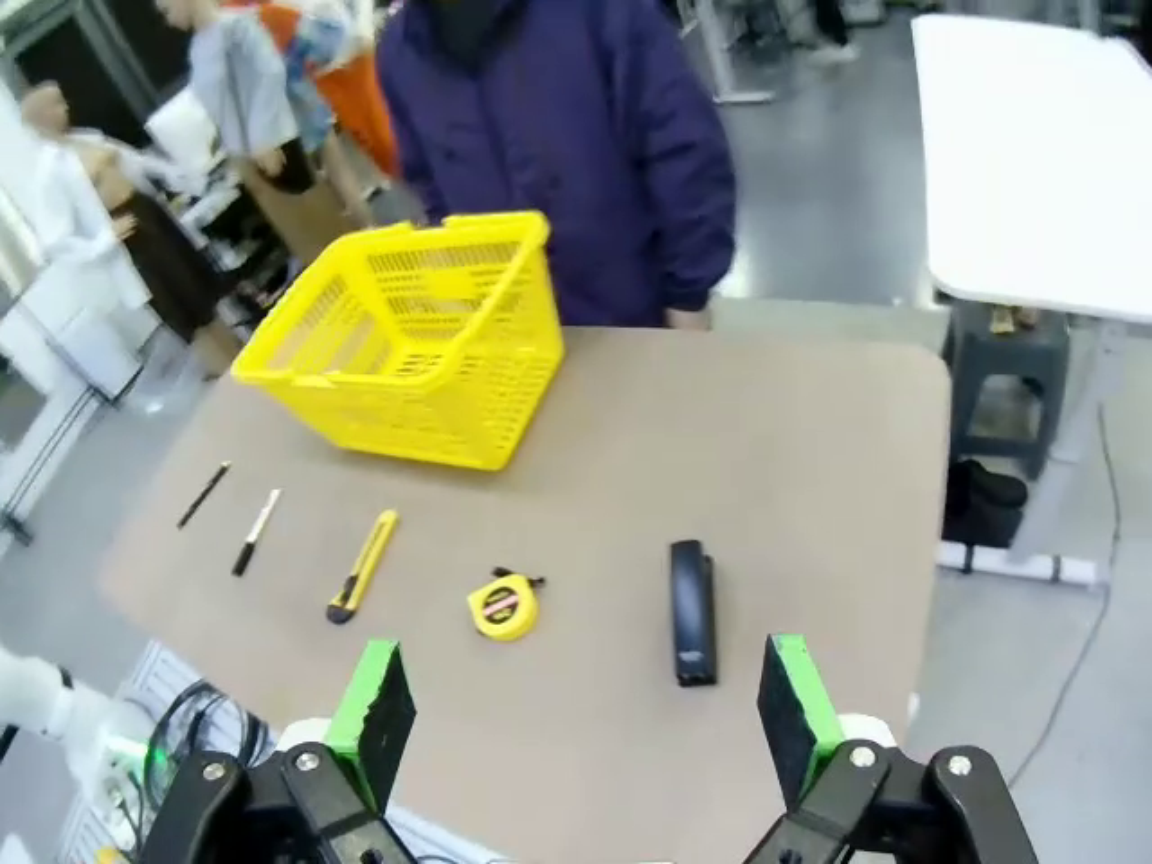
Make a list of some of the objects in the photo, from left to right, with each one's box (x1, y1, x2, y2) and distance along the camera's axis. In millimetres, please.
1. mannequin: [22, 83, 227, 344]; 2028 mm
2. mannequin: [158, 0, 371, 261]; 1786 mm
3. yellow plastic basket: [232, 212, 563, 470]; 897 mm
4. yellow utility knife: [326, 509, 398, 625]; 670 mm
5. yellow tape measure: [468, 567, 545, 641]; 599 mm
6. black stapler: [670, 540, 718, 688]; 520 mm
7. white table: [913, 14, 1152, 583]; 816 mm
8. gray plastic stool: [941, 301, 1069, 479]; 1222 mm

